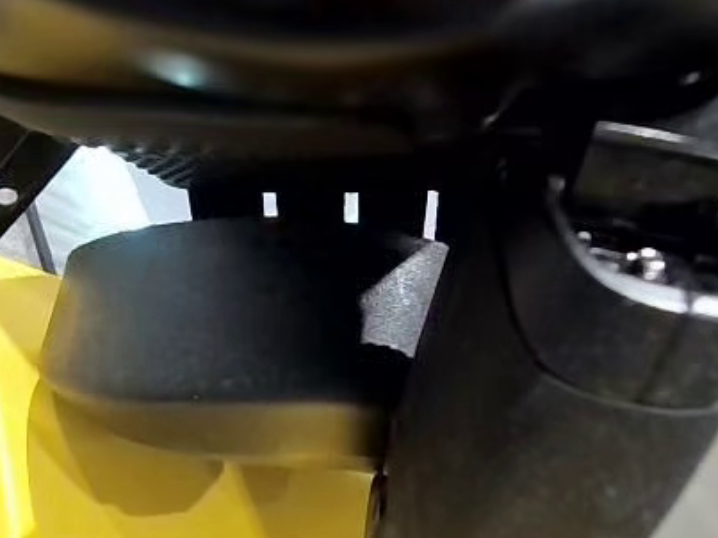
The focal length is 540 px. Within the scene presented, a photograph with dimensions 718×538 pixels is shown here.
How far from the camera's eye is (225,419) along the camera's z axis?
0.265ft

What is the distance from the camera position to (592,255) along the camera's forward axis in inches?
2.07

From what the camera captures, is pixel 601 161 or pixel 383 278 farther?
pixel 383 278

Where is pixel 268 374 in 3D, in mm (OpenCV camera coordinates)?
(-13, 16, 79)

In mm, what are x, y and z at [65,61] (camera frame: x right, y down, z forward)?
(-29, -20, 54)

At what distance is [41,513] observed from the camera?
0.097m

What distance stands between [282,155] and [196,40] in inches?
0.72

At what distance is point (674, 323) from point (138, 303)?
0.259ft

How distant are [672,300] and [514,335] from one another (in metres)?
0.015

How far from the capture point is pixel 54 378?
0.327 feet

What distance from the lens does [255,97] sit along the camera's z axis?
5.5 centimetres

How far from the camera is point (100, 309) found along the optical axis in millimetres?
96

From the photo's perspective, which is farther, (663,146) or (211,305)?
(211,305)

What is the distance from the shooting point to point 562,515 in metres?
0.061

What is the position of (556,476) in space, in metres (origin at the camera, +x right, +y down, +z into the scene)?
(0.023, 0.024, 0.060)

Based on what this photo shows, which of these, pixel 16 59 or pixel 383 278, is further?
pixel 383 278

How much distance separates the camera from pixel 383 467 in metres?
0.080

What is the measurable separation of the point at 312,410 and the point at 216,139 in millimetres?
39

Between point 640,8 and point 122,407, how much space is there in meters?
0.087

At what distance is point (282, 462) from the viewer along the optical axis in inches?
3.33
